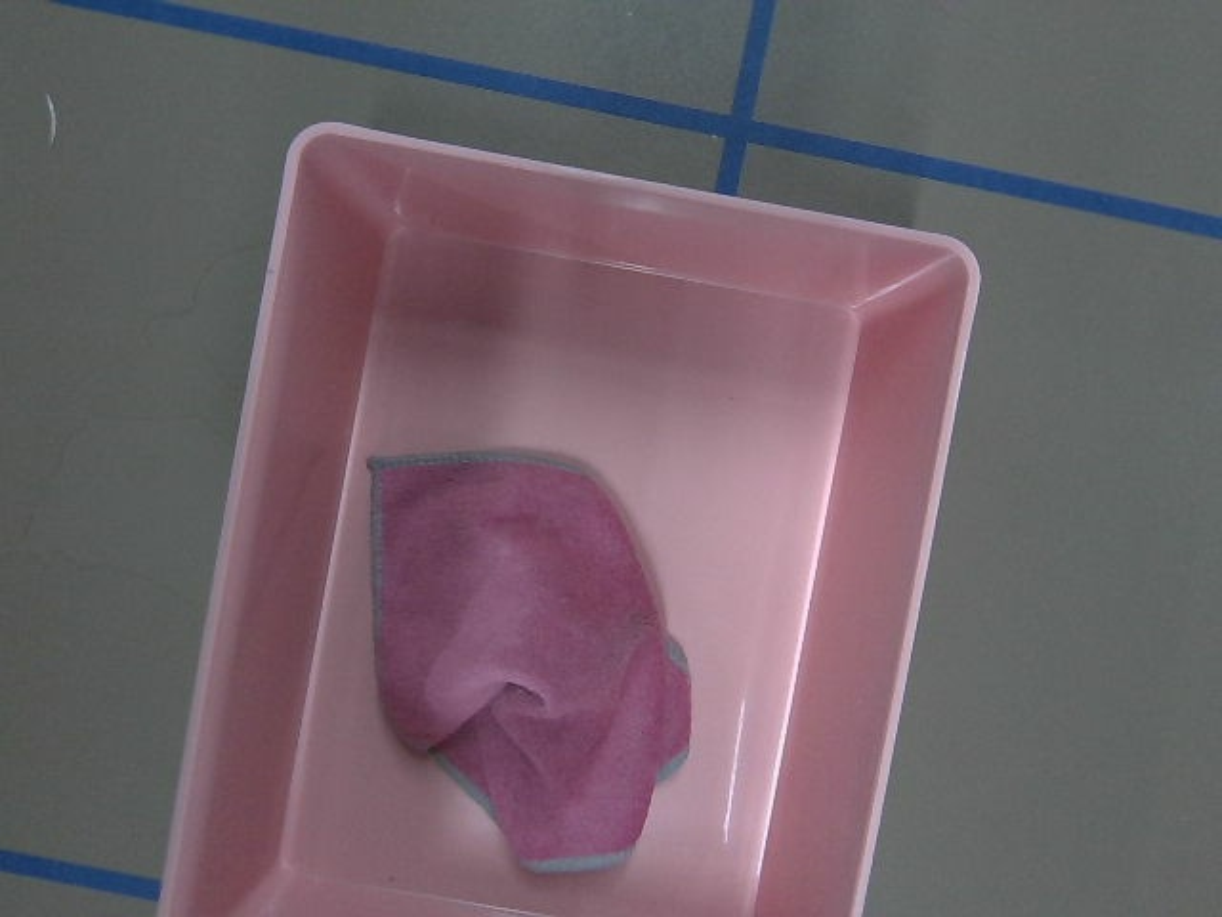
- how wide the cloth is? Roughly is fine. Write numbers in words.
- fourteen centimetres
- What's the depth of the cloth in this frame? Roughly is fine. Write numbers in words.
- thirty-nine centimetres
